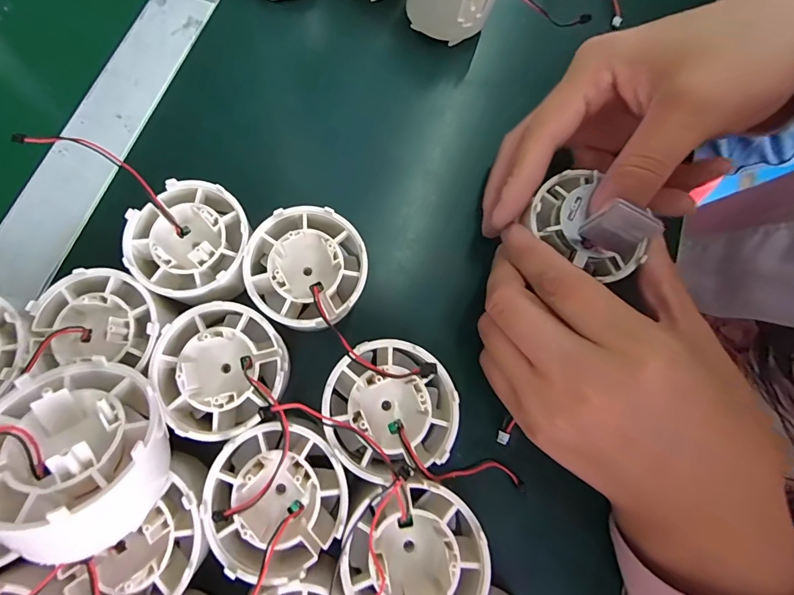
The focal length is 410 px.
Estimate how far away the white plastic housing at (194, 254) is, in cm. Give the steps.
Endpoints: (121, 241), (248, 240)
Real size ≈ 5.8 cm
Apparent size = √((248 - 121)² + (241 - 240)²) = 127 px
Depth = focal length · real size / apparent size = 410 · 5.8 / 127 = 18.7 cm
